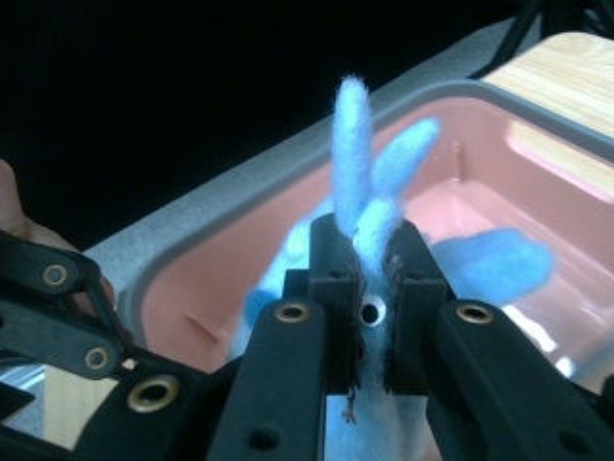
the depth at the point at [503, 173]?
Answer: Around 29.3 centimeters.
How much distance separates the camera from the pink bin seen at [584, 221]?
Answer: It's 24.8 centimeters away.
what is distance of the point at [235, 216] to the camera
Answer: About 27.8 centimeters from the camera.
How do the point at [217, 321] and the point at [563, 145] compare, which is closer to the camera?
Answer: The point at [563, 145], it seems.
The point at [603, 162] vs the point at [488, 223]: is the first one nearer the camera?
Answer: yep
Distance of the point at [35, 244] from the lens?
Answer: It's roughly 9.7 centimeters from the lens.
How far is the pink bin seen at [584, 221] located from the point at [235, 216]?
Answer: Around 21.9 centimeters, point to point.
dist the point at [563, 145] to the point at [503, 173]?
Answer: Close to 6.0 centimeters.
